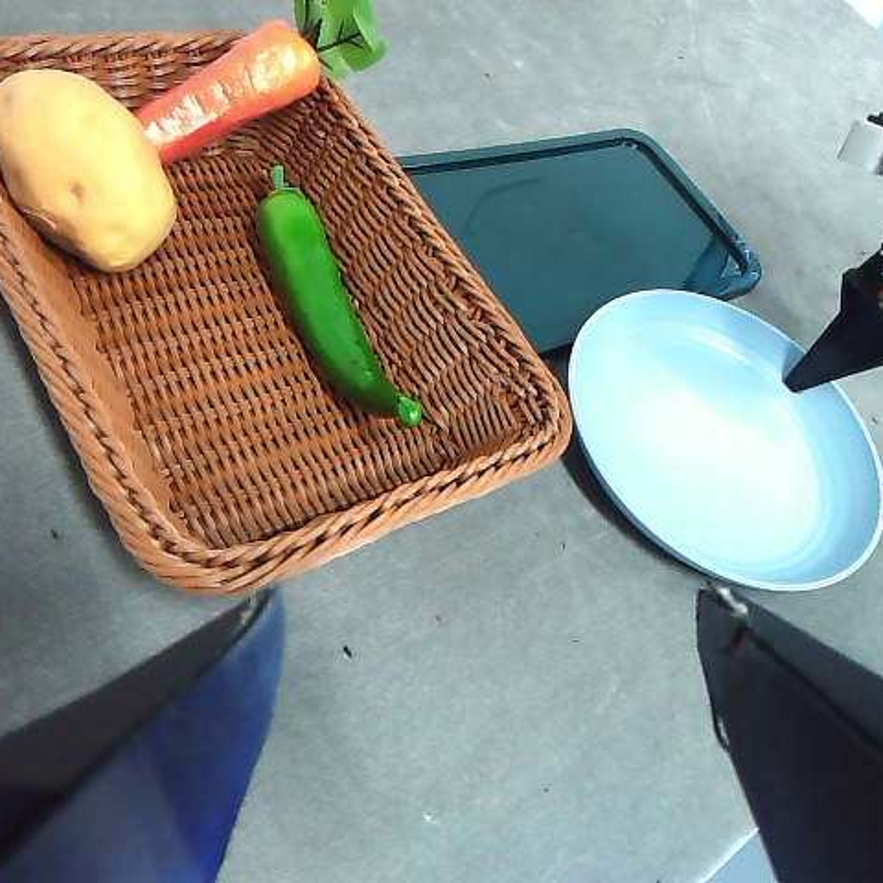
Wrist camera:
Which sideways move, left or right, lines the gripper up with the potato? left
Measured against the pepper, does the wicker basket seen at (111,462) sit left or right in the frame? left
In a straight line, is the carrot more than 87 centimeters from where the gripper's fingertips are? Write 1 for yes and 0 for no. 0
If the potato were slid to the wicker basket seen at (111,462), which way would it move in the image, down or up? down
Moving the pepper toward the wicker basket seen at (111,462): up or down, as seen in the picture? down
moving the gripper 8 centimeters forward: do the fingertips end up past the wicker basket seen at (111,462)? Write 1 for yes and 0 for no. 0
